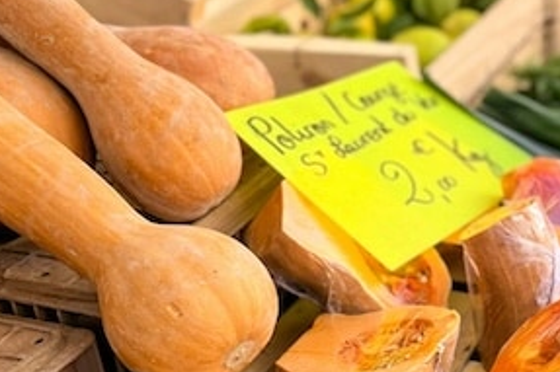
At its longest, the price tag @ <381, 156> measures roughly 0.21 meters.
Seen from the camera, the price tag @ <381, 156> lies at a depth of 1.26 meters.
